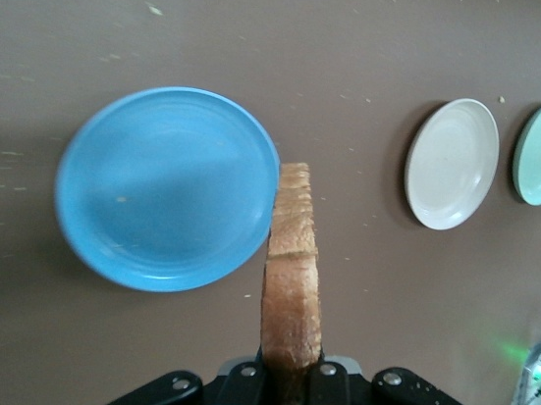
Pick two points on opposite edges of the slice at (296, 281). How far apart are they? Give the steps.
True size ≈ 1.8 cm
Endpoints: (262, 281), (318, 281)
Apparent size = 318 − 262 = 56 px
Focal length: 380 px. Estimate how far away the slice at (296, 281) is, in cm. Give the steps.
Distance = focal length × true size ÷ apparent size = 380 × 1.8 ÷ 56 = 12.2 cm
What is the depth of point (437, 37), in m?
0.506
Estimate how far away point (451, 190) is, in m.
0.603
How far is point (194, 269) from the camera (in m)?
0.396
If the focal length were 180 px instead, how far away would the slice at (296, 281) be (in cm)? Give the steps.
Distance = focal length × true size ÷ apparent size = 180 × 1.8 ÷ 56 = 5.8 cm
